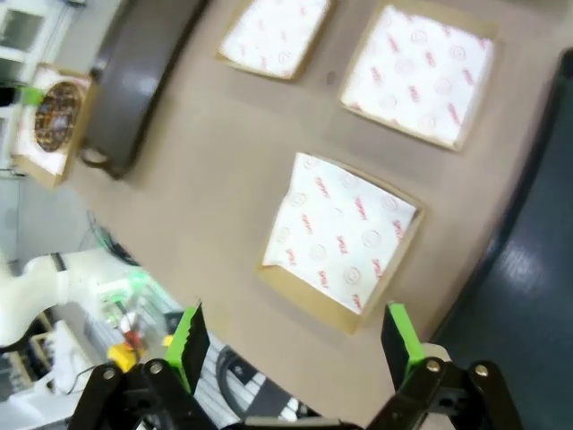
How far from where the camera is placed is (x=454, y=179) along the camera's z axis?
28.1 cm

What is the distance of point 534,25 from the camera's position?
22.4 centimetres

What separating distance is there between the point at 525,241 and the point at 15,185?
4.24 m

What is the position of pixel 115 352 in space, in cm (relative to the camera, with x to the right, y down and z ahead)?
(-41.2, 30.9, 65.6)

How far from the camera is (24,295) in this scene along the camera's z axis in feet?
1.54

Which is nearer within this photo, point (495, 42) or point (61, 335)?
point (495, 42)

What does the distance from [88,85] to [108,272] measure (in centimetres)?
48.9

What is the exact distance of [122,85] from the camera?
1.685 ft

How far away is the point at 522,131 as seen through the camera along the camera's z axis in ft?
0.81

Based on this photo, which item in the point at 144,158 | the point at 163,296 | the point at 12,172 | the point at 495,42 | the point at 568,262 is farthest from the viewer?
the point at 12,172

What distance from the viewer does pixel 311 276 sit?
351mm

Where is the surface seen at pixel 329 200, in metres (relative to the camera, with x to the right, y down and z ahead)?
(0.042, -0.023, 0.331)

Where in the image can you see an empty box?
(340, 238)

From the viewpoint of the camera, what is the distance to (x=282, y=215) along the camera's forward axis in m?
0.34

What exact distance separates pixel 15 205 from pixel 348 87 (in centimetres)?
413.3

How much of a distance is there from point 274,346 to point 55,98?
16.40 inches

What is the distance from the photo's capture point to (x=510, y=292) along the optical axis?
25.0cm

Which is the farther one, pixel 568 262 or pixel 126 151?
pixel 126 151
